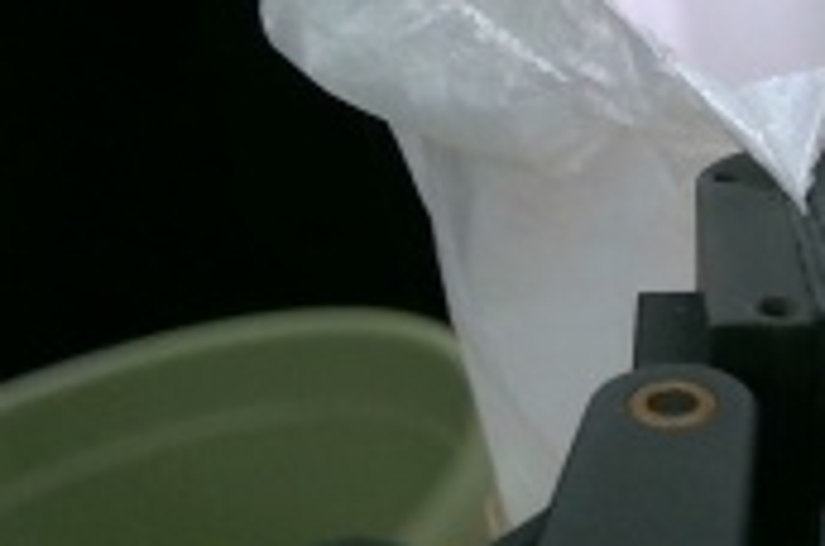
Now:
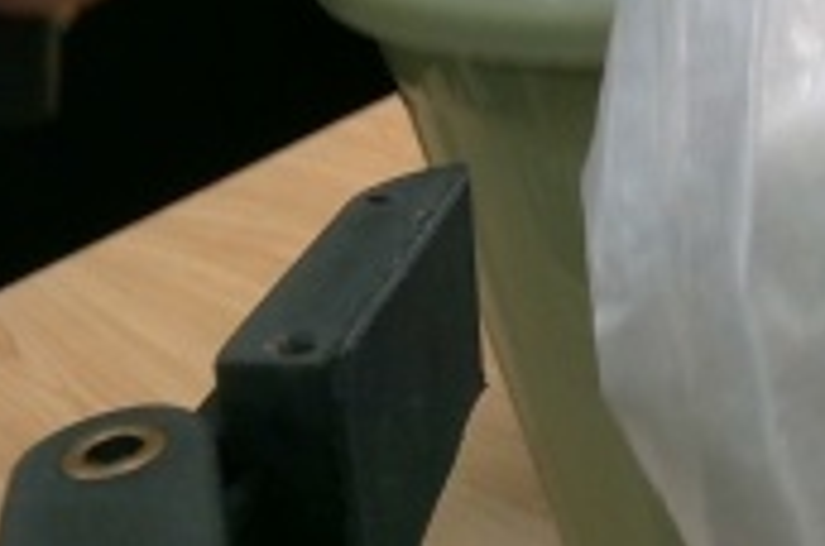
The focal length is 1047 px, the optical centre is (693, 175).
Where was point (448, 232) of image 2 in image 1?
on the gripper
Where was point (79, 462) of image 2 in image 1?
on the gripper
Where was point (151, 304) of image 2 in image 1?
out of view
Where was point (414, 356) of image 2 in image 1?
on the gripper
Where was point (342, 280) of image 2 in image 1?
on the gripper
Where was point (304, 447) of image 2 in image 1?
on the gripper
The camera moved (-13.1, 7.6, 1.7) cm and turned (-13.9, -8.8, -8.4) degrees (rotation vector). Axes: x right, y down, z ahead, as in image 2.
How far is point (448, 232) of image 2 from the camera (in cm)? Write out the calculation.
Same point in image 1: it moves with the camera, so can't triangulate
Depth by eye ≈ 9.6 cm
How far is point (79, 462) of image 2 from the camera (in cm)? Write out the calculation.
Same point in image 1: it moves with the camera, so can't triangulate
Depth by eye ≈ 6.4 cm
